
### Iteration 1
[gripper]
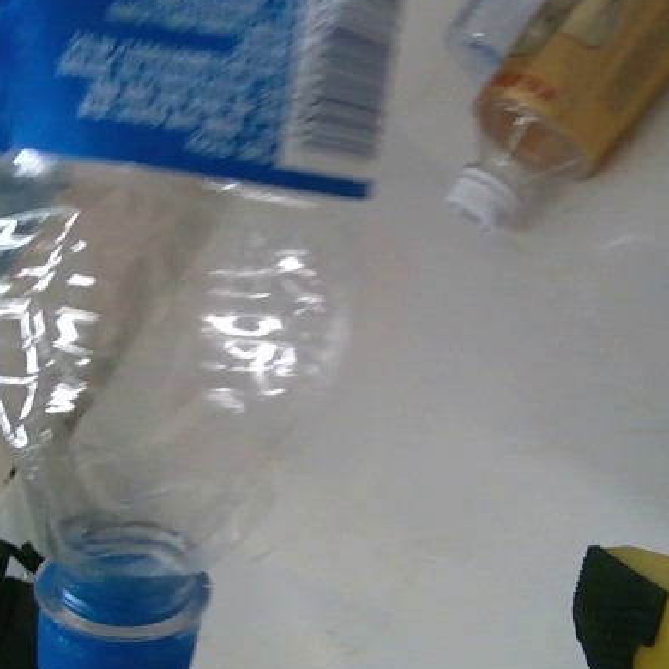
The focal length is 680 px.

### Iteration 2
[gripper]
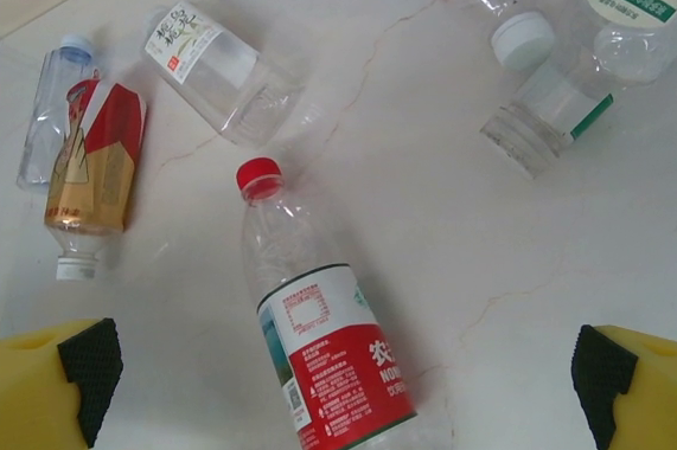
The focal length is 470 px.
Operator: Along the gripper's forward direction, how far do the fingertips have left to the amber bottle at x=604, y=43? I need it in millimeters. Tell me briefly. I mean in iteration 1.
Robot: About 244mm.
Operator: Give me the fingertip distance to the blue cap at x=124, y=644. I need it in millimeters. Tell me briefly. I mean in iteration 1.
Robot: Around 37mm to the blue cap at x=124, y=644.
